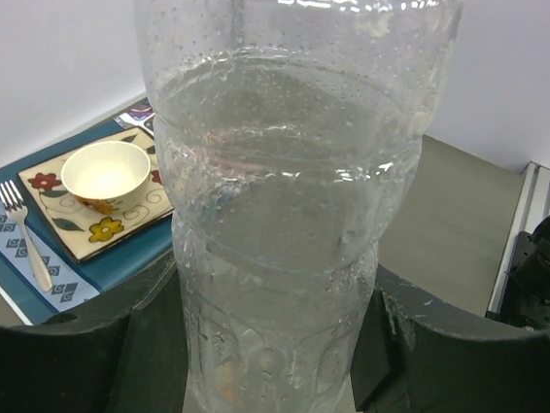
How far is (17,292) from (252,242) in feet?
1.58

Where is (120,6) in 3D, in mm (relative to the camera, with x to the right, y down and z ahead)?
(-275, -357, 658)

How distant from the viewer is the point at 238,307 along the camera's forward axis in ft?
0.35

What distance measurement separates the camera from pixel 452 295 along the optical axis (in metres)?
0.53

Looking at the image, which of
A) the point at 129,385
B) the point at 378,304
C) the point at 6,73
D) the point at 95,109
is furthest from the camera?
the point at 95,109

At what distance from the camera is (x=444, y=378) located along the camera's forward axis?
0.204 feet

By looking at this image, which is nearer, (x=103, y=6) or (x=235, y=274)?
(x=235, y=274)

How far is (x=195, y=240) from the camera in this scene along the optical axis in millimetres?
103

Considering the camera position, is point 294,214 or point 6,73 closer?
point 294,214

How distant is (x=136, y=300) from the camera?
0.282 ft

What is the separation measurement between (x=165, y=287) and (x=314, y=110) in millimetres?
59

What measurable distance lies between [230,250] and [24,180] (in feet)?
1.92

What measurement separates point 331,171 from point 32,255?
52.0 cm

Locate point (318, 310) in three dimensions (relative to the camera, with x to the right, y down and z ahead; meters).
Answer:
(0.012, 0.028, 0.104)

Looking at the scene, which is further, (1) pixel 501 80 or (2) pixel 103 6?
(1) pixel 501 80

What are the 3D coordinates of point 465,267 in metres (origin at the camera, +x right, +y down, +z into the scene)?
(0.282, 0.090, 0.566)

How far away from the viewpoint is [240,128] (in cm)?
9.1

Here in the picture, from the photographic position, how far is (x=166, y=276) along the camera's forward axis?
10.5 cm

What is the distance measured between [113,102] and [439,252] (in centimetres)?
65.8

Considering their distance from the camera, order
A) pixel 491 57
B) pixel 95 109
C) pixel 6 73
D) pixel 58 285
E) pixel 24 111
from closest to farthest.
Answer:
pixel 58 285, pixel 6 73, pixel 24 111, pixel 491 57, pixel 95 109

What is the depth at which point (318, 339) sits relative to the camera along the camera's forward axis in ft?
0.35

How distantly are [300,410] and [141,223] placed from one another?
455 millimetres

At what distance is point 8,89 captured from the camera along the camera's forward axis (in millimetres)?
564
